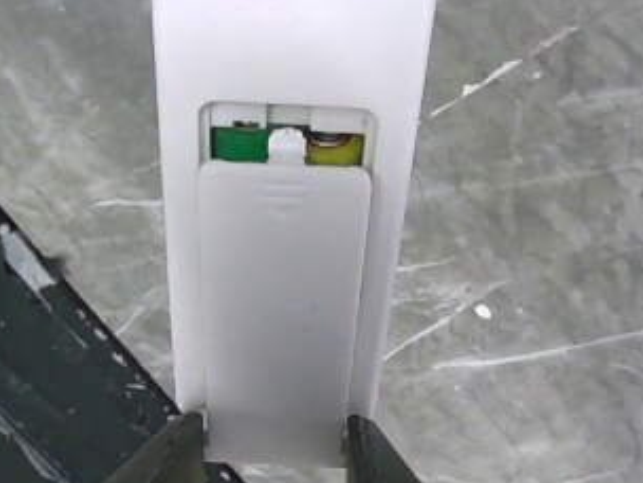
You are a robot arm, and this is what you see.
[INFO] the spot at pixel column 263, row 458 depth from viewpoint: 15.5 cm
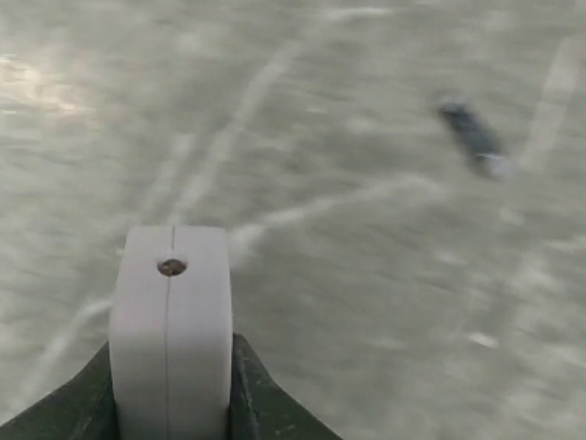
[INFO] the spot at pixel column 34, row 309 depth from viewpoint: 21.6 cm
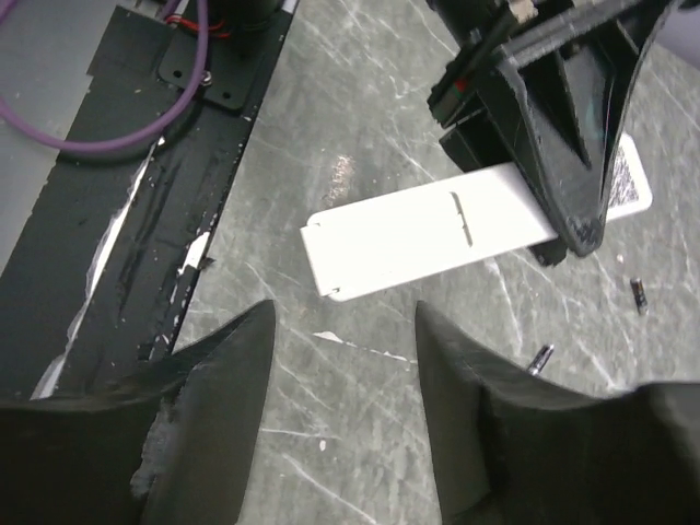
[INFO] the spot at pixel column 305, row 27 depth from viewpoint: 40.0 cm
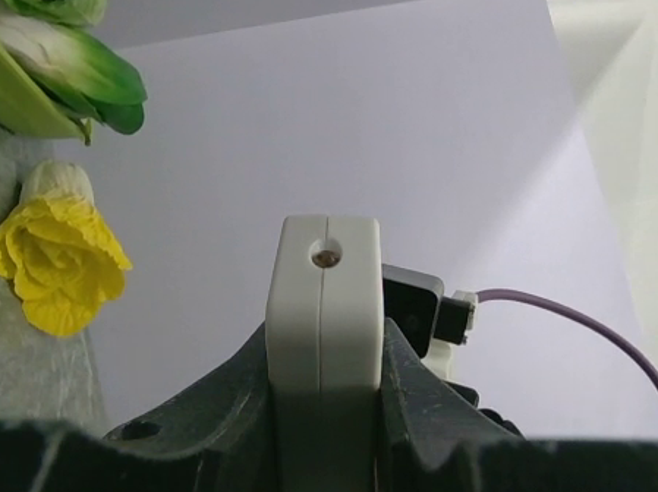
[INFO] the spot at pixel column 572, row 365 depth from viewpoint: 93.6 cm
